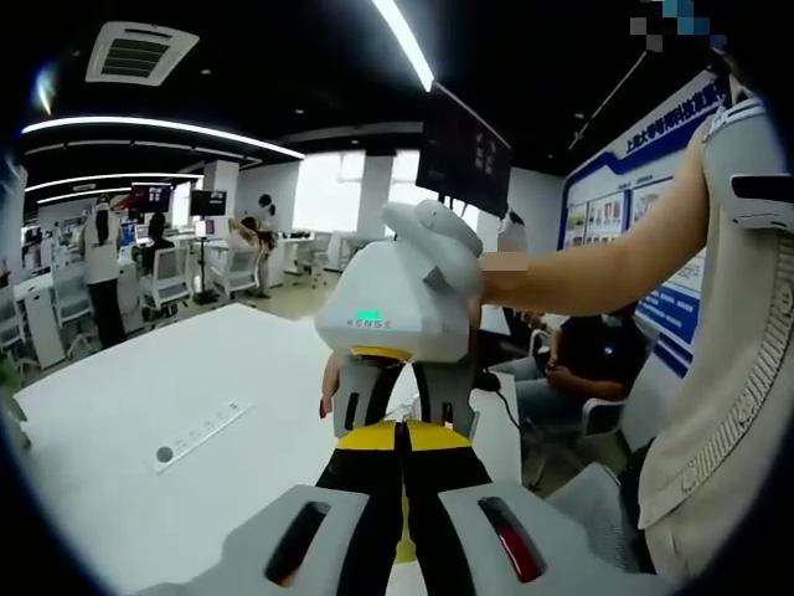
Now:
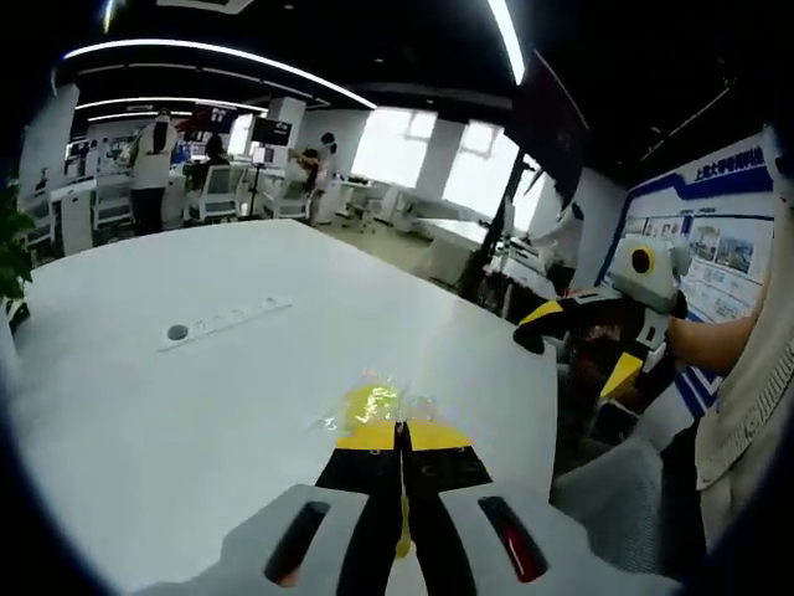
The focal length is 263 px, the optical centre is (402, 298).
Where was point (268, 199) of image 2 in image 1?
[217, 274]
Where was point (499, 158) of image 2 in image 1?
hidden
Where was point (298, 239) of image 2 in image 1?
[249, 326]
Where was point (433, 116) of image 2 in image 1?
[361, 154]
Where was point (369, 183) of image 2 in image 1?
[311, 235]
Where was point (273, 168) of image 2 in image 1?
[216, 239]
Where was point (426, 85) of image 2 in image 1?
[348, 126]
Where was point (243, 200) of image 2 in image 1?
[194, 274]
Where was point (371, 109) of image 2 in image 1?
[301, 159]
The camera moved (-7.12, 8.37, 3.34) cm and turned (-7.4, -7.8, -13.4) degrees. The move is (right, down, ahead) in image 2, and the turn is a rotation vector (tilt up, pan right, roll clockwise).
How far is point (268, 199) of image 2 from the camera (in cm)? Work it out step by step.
Match in image 1: (217, 274)
Lens distortion: too large to triangulate
Estimated depth: about 253.5 cm
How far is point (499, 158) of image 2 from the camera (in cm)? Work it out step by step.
Match in image 1: hidden, so can't triangulate
Estimated depth: about 411.1 cm
